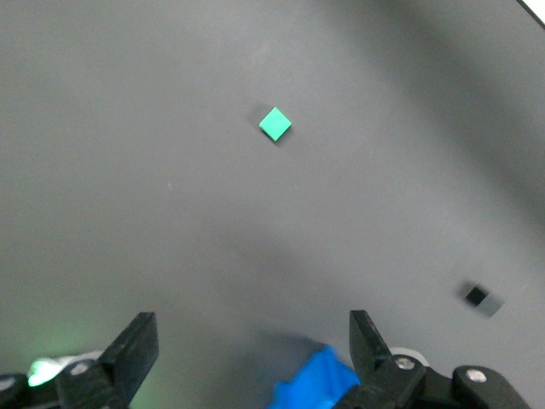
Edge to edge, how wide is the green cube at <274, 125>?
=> Approximately 4.2 centimeters
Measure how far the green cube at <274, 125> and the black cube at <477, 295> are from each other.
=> Approximately 46.9 centimeters
